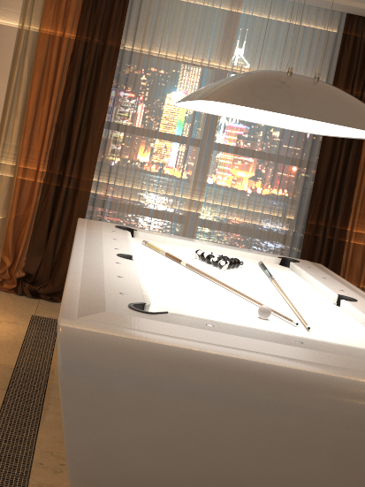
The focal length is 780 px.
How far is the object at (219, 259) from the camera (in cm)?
446.5
